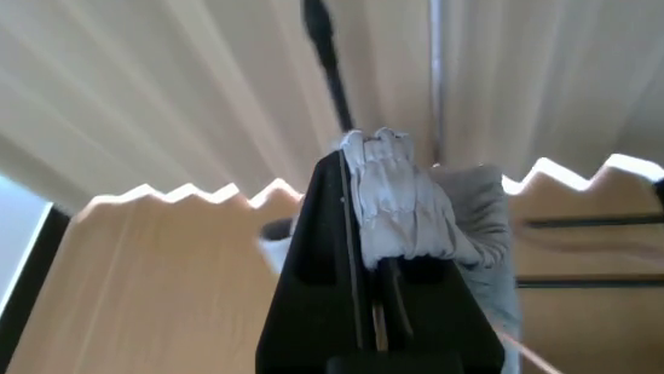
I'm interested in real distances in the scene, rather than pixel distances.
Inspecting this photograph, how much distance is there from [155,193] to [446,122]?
41.75 inches

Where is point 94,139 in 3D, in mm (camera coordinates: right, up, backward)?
(-702, 140, -1148)

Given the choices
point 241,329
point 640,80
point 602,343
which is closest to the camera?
point 640,80

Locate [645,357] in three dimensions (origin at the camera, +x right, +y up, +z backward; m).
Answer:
(0.691, -0.378, -0.887)

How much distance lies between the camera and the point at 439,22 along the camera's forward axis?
0.692 meters

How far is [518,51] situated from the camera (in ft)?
2.491

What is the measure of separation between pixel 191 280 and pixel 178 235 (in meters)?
0.180

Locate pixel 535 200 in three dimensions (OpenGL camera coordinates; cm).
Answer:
(56.8, -3.7, -111.7)

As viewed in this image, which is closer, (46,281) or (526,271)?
(526,271)

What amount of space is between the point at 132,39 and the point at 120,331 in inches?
34.86

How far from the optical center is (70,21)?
760 millimetres

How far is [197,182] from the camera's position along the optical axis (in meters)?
1.305

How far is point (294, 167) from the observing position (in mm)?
1172

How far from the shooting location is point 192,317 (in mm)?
1176

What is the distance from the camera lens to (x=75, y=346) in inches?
47.63

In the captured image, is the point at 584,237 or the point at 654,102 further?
the point at 584,237

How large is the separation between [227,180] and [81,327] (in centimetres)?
65.5

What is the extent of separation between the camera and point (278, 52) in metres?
0.805

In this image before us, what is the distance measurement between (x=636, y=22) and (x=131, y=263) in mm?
1478

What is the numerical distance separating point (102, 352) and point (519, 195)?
4.323 feet

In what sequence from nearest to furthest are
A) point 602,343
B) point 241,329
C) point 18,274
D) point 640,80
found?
point 640,80 → point 602,343 → point 241,329 → point 18,274

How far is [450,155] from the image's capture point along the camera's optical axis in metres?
1.054

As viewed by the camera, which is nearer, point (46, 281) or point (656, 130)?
point (656, 130)
